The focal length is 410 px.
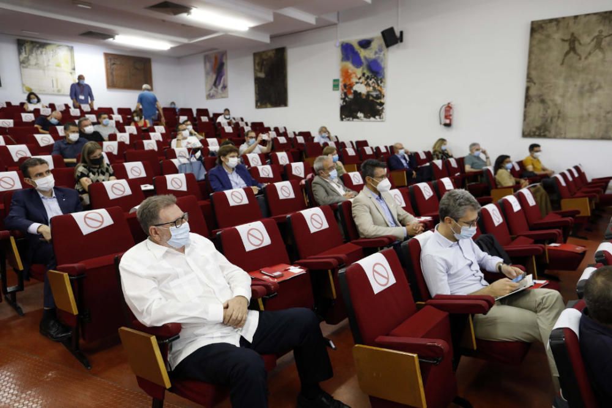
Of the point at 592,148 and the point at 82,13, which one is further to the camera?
the point at 82,13

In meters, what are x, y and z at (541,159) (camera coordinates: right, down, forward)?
(4.44, -0.84, 7.67)

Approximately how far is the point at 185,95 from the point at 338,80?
23.1 feet

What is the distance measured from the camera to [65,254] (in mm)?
2406

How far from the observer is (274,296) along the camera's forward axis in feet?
7.45

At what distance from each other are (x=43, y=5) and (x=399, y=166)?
816 cm

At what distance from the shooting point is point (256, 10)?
8.74m

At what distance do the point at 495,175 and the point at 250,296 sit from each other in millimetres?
5760

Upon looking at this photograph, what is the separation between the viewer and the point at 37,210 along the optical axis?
2875 millimetres

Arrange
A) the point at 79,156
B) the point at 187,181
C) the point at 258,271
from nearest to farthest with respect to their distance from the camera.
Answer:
the point at 258,271 → the point at 187,181 → the point at 79,156

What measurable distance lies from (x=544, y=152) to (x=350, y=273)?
24.6 ft

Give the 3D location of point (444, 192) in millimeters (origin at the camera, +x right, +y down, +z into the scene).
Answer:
(1482, -125, 4367)

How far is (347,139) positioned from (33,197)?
27.7 feet

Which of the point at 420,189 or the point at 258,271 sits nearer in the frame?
the point at 258,271

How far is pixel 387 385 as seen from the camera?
62.0 inches

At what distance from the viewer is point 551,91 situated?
737cm

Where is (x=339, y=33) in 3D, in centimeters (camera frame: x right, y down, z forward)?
(87, -438, 1047)

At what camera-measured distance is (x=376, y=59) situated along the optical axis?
9.75 metres

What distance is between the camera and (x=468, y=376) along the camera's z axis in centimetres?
220

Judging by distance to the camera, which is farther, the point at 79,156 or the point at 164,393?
the point at 79,156

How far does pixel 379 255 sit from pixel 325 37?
10005 millimetres

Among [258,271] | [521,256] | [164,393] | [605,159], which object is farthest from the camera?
[605,159]

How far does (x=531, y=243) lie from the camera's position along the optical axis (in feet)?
10.1
